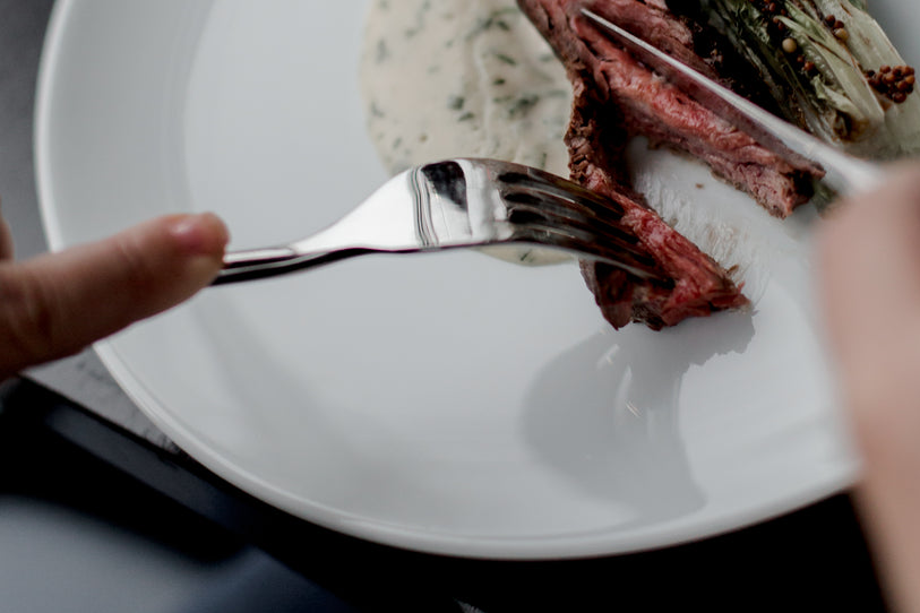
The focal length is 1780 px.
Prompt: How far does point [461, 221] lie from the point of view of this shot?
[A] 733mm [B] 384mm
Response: [B] 384mm

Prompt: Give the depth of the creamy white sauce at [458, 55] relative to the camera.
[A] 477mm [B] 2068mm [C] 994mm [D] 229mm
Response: [A] 477mm

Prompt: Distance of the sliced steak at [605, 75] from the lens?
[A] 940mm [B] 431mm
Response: [B] 431mm

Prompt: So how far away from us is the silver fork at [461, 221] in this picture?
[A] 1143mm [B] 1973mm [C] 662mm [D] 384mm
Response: [D] 384mm

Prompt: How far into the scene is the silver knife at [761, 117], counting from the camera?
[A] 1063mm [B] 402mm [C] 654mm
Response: [B] 402mm

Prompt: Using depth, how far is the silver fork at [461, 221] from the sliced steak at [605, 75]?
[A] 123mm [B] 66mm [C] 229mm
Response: [B] 66mm

